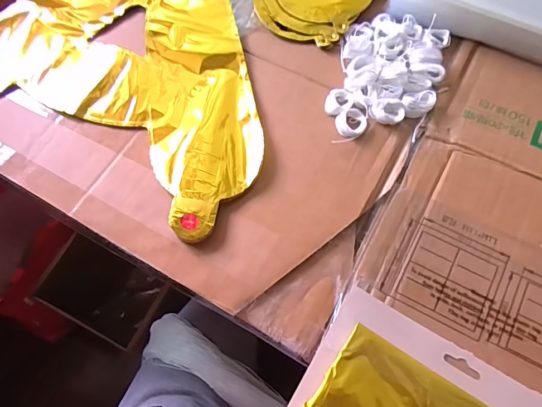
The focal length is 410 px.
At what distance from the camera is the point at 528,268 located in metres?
0.36

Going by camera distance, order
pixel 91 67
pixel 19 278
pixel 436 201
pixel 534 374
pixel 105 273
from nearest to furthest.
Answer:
pixel 534 374, pixel 436 201, pixel 91 67, pixel 19 278, pixel 105 273

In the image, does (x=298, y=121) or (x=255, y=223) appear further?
(x=298, y=121)

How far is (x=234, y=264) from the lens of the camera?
0.35 m

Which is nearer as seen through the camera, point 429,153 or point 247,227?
point 247,227

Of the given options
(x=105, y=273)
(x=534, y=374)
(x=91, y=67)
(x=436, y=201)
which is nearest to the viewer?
(x=534, y=374)

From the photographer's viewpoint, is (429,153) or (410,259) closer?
(410,259)

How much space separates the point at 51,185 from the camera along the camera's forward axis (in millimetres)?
533

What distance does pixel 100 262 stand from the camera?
1.13m

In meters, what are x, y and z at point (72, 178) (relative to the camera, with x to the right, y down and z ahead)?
(-0.192, -0.024, 0.383)

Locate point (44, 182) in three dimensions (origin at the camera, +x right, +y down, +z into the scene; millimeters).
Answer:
(-304, -28, 528)

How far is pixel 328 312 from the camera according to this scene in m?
0.34

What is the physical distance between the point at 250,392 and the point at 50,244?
1.750 ft

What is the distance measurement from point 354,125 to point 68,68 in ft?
1.03

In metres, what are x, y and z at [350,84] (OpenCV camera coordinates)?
(0.079, -0.120, 0.436)

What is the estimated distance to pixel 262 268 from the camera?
13.72 inches

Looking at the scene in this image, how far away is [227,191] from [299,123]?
0.10 m

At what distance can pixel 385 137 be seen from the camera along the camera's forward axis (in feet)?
1.36

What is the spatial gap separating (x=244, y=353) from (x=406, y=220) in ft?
0.92

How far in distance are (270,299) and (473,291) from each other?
0.17m

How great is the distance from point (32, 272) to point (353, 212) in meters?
0.67

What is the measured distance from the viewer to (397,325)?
1.091 feet

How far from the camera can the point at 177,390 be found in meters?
0.46
